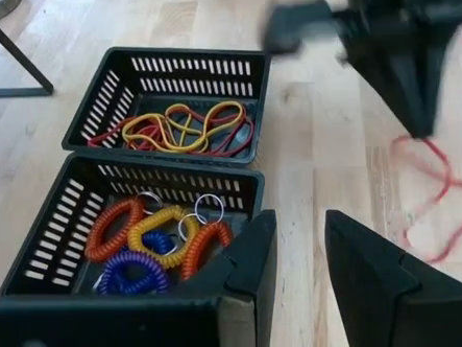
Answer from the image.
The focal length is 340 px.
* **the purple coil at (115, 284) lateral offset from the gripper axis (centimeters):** 12.1 left
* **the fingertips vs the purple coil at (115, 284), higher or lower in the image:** higher
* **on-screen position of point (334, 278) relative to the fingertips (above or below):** below
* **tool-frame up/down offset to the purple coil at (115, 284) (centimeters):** 11.2 down
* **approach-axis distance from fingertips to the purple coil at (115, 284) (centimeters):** 10.3
